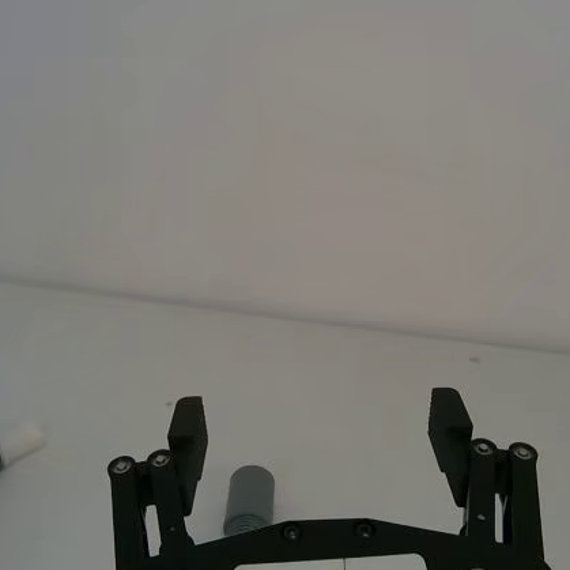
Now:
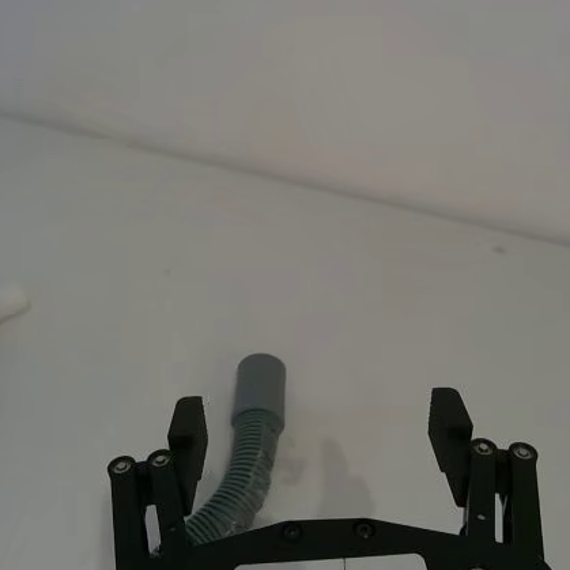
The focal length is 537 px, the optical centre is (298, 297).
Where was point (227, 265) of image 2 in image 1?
[223, 393]
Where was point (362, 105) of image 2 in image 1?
[336, 246]
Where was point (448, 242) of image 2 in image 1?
[424, 357]
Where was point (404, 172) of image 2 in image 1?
[381, 299]
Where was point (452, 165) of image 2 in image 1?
[422, 289]
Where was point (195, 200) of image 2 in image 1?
[194, 340]
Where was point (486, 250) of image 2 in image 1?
[459, 361]
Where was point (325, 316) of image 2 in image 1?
[312, 431]
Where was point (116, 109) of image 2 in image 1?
[125, 268]
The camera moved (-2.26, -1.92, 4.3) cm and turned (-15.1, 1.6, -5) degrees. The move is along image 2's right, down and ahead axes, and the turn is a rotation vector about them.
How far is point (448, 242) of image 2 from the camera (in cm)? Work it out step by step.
In image 1: (424, 357)
Lens distortion: small
With the camera's turn undone = (424, 357) rotated by (15.1, -1.6, 5) degrees = (409, 225)
Shift in x = 409 - 448 = -39 px
Pixels from centre = 409 - 298 = 111 px
Depth = (focal length × move right - pixels from centre × move ahead) / shift = (537 × (-2.26) - 111 × 4.3) / (-39) = (-1213.62 - 477.3) / (-39) = -1690.92 / (-39) = 43.4 cm
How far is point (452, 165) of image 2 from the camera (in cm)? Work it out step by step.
In image 1: (422, 289)
Lens distortion: small
With the camera's turn undone = (422, 289) rotated by (15.1, -1.6, 5) degrees = (417, 155)
Shift in x = 417 - 452 = -35 px
Pixels from centre = 417 - 298 = 119 px
Depth = (focal length × move right - pixels from centre × move ahead) / shift = (537 × (-2.26) - 119 × 4.3) / (-35) = (-1213.62 - 511.7) / (-35) = -1725.32 / (-35) = 49.3 cm
